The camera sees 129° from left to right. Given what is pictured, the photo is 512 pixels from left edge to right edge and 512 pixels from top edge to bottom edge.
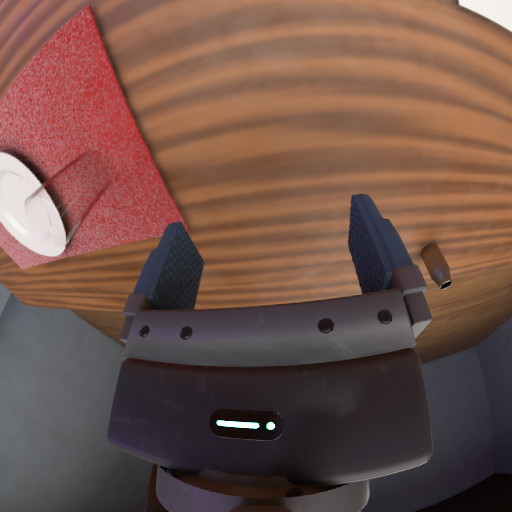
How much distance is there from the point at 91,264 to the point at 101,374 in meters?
3.88

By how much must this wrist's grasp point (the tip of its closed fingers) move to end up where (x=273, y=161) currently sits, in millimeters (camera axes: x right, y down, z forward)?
(13, -95, 115)

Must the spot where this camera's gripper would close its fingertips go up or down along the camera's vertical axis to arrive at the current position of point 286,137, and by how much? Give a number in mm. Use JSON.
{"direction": "up", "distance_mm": 115}

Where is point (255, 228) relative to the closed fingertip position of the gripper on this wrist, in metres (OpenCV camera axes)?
(-0.008, -0.025, 0.193)

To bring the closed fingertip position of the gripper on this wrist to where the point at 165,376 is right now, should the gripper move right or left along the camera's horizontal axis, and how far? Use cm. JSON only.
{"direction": "left", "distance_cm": 3.4}

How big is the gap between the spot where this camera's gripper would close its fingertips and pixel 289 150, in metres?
0.15

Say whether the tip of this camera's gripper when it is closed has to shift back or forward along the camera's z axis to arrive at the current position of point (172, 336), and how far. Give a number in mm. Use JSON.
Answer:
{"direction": "back", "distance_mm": 62}

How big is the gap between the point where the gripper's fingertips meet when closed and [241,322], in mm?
73

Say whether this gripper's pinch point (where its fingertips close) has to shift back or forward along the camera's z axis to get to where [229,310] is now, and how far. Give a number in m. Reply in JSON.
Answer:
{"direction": "back", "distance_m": 0.060}

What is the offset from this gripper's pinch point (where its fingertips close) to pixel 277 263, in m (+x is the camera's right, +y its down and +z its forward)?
(0.029, 0.026, 0.249)

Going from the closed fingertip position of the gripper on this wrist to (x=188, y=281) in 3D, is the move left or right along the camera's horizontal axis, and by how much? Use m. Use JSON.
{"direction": "left", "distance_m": 0.046}

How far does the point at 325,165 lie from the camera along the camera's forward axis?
244mm

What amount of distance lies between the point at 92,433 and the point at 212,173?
14.372 feet

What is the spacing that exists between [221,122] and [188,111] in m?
0.04

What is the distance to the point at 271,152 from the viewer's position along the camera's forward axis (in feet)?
0.78

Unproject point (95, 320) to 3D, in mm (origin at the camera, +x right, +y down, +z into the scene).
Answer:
(-2403, 965, 2721)

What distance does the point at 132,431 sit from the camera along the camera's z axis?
4.6 cm

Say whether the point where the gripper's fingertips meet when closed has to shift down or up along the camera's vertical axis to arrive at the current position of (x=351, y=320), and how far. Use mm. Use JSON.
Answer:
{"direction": "down", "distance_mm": 32}

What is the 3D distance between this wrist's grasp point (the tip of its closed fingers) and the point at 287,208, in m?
0.17

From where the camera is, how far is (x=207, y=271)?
0.40 m
